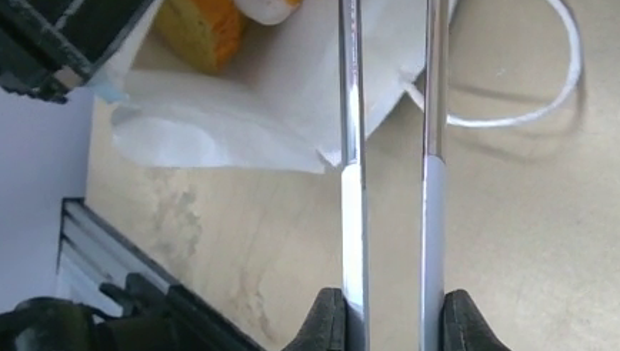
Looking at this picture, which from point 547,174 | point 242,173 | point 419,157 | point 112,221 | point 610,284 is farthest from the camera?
point 112,221

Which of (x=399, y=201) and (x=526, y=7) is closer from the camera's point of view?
(x=526, y=7)

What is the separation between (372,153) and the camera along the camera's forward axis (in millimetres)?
385

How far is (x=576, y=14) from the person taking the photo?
0.923 ft

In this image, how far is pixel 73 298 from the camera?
77.3 centimetres

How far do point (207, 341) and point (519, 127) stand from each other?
0.332 metres

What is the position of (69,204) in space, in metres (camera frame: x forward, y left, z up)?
(0.783, 0.282, -0.037)

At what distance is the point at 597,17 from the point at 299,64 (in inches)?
7.61

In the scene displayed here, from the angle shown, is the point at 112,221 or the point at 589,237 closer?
the point at 589,237

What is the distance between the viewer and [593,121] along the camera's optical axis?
0.893ft

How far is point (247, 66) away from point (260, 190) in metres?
0.095

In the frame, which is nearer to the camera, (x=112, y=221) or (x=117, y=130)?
(x=117, y=130)

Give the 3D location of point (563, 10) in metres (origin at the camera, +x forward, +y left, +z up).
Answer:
(0.286, -0.120, 0.079)

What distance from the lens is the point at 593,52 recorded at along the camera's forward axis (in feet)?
0.898

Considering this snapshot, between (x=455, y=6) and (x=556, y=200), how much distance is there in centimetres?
12.2

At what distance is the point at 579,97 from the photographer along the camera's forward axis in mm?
279

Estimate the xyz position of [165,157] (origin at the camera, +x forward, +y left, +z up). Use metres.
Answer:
(0.308, 0.067, 0.008)

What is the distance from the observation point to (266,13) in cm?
41.0

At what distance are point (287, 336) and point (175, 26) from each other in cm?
22.4

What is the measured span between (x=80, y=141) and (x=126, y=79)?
19.30 inches

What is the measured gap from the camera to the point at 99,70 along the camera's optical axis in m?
0.306

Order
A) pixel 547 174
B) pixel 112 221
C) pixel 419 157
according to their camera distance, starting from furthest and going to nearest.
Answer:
pixel 112 221, pixel 419 157, pixel 547 174

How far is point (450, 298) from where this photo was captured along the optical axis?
5.02 inches
